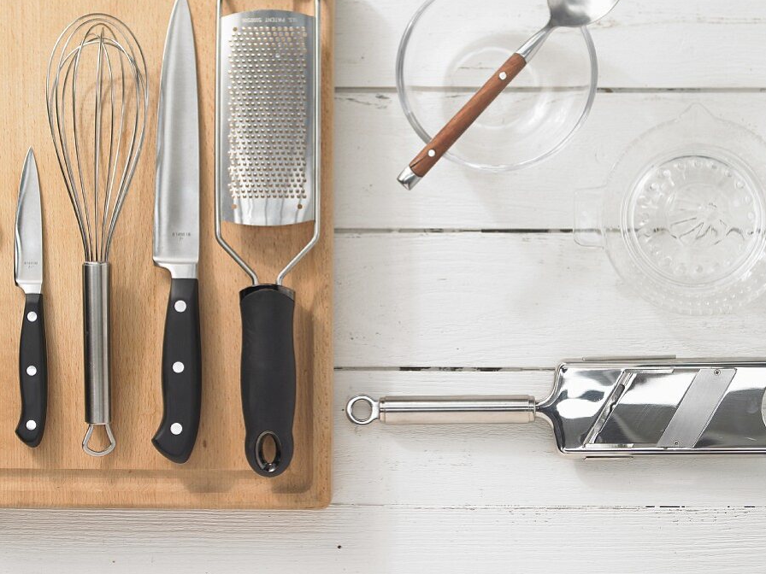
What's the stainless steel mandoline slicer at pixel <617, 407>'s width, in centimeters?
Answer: 6.5 centimeters.
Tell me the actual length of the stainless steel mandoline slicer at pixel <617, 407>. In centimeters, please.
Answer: 27.3 centimeters.
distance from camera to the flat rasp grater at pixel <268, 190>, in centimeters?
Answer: 65.4 centimeters.
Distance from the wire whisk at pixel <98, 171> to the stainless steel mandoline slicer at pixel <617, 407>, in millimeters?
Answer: 377 millimeters.
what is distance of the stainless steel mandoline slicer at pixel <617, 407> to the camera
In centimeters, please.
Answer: 66.9 centimeters.
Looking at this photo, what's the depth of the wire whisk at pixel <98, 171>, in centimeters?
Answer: 67.2 centimeters.
